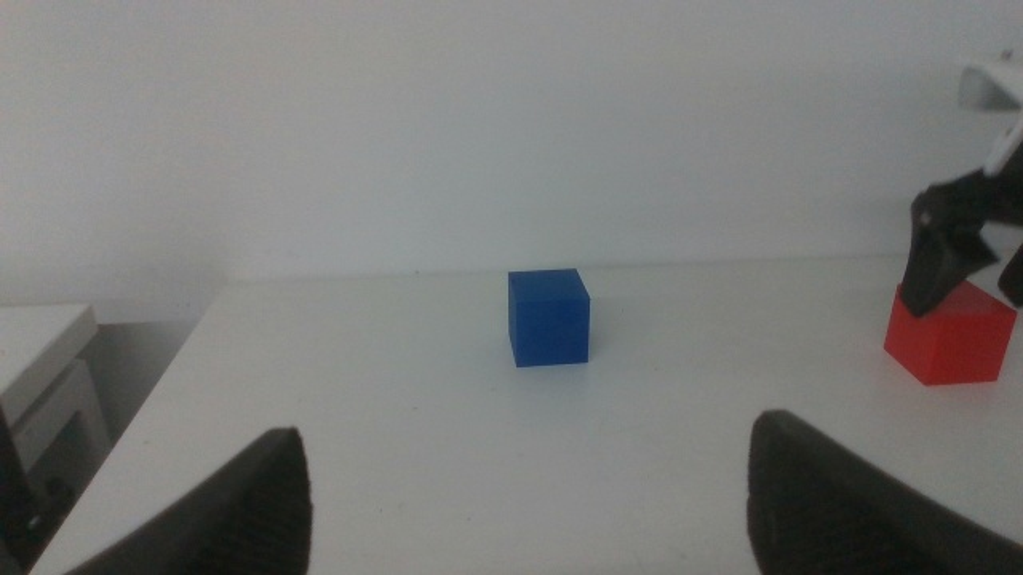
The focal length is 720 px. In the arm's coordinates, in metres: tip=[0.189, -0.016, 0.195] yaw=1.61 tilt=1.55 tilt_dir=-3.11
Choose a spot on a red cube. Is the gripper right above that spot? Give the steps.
Red cube: at (947, 344)
Spot straight below the gripper: below the image
Offset right in the image ≈ 0.268 m
Offset up in the image ≈ 0.303 m
Image right, in the arm's axes = (cos(yaw), sin(yaw)) = (cos(1.61), sin(1.61)) = (-0.039, 0.999)
Image up, in the arm's axes = (-sin(yaw), cos(yaw)) = (-0.999, -0.039)
Move = offset right × image right + offset up × image up = 0.268 × (-0.039, 0.999) + 0.303 × (-0.999, -0.039) = (-0.313, 0.256) m
Target = tip + move = (0.189, -0.016) + (-0.313, 0.256) = (-0.124, 0.240) m
Length of the move = √((-0.313)² + 0.256²) = 0.404 m
Lined up (within 0.02 m)? 0.404 ≥ 0.02, so no
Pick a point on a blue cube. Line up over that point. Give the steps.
Blue cube: at (549, 297)
Spot straight below the gripper: below the image
Offset right in the image ≈ 0.022 m
Offset up in the image ≈ 0.346 m
Image right, in the arm's axes = (cos(yaw), sin(yaw)) = (cos(1.61), sin(1.61)) = (-0.039, 0.999)
Image up, in the arm's axes = (-sin(yaw), cos(yaw)) = (-0.999, -0.039)
Move = offset right × image right + offset up × image up = 0.022 × (-0.039, 0.999) + 0.346 × (-0.999, -0.039) = (-0.347, 0.008) m
Target = tip + move = (0.189, -0.016) + (-0.347, 0.008) = (-0.158, -0.008) m
Length of the move = √((-0.347)² + 0.008²) = 0.347 m
Lined up already (within 0.02 m)? 0.347 ≥ 0.02, so no
